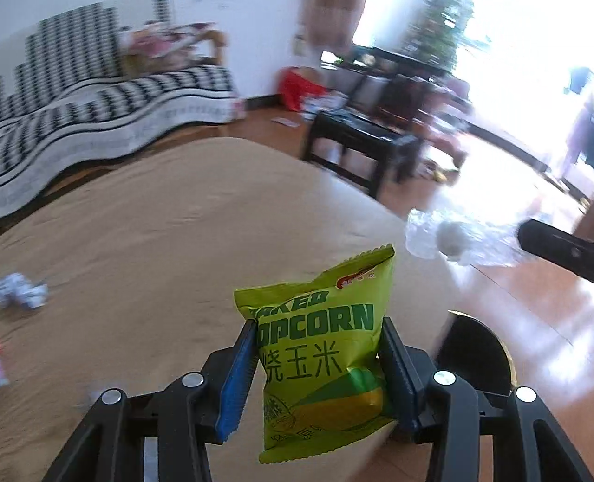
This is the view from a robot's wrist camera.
1. Next: pixel <416, 363> or pixel <527, 363>, which is closer to the camera?
Pixel <416, 363>
2. From the camera's point of view, which is nearer: pixel <132, 89> or pixel <485, 127>?
Pixel <132, 89>
3. how far away is the green popcorn bag near <322, 361> from the camera in this shot
3.4 inches
4. What depth would a depth sensor at the camera report for pixel <341, 443>?
3.1 inches
5. What's the camera depth reading for pixel <520, 54>?
70.1 inches
6. Please tell me the depth of pixel <436, 322> as seen from the camera.
10.0 inches
